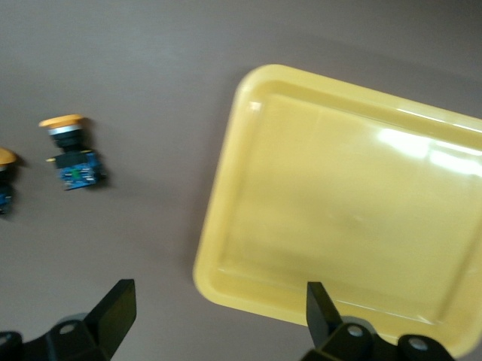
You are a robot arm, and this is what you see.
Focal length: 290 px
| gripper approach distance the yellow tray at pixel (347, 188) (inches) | 7 |
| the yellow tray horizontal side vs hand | right |
